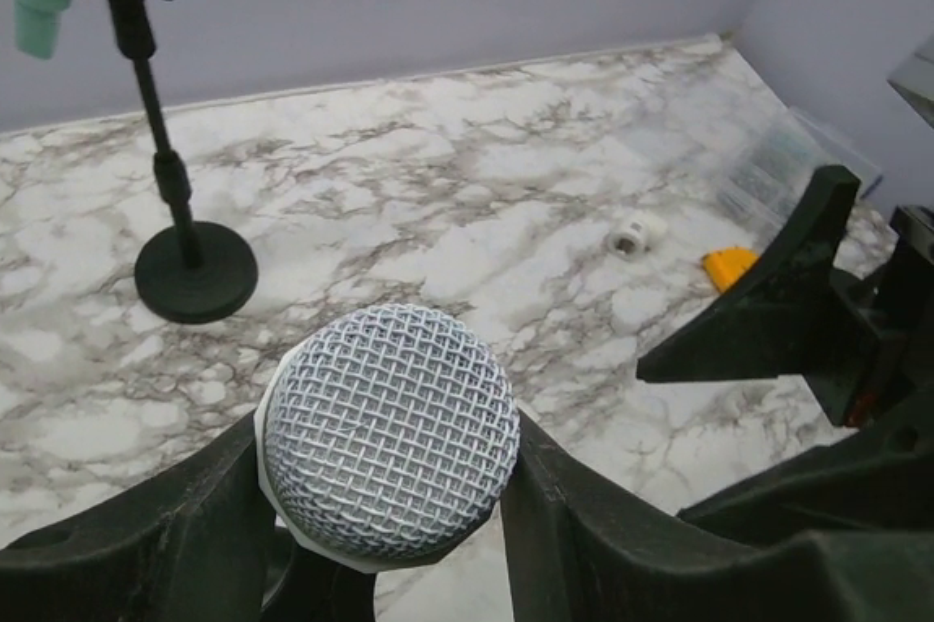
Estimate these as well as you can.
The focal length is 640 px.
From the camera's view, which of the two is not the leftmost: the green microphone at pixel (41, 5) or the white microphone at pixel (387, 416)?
the white microphone

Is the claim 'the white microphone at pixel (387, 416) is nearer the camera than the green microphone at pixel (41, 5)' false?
no

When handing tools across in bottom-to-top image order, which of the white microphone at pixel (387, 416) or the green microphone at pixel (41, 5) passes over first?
the white microphone

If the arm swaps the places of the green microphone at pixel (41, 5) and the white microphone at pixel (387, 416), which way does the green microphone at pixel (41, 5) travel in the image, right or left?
right

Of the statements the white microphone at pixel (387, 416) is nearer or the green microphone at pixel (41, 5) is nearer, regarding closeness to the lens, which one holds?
the white microphone is nearer

